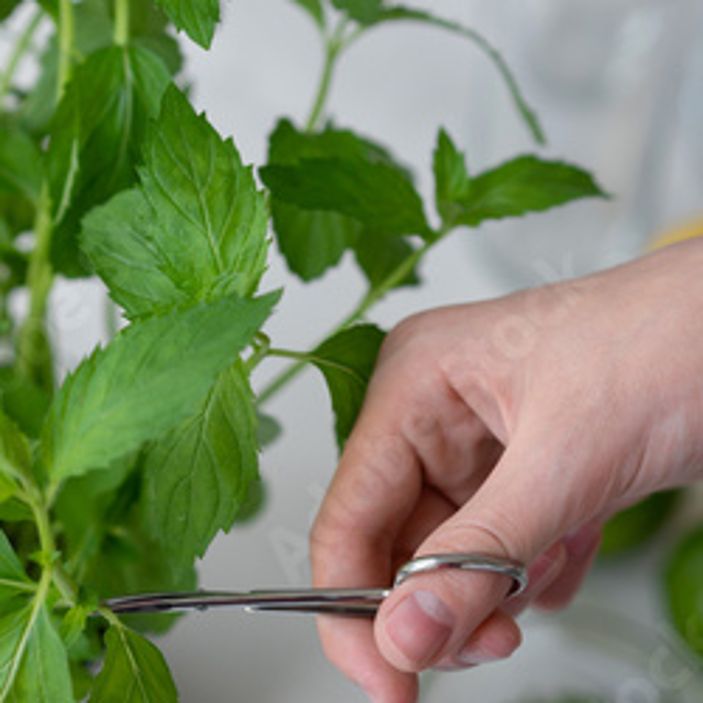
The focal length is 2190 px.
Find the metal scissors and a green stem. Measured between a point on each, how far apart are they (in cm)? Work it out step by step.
Metal scissors: pixel (319, 600), depth ≈ 53.7 cm
Green stem: pixel (37, 285), depth ≈ 54.8 cm
Difference across the image ≈ 10.6 cm
Depth difference = 54.8 - 53.7 = 1.1 cm
Distance = √(difference across the image² + depth difference²) = √(10.6² + 1.1²) = 10.7 cm
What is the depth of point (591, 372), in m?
0.533
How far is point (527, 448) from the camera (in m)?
0.524
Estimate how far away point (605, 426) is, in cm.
53.0
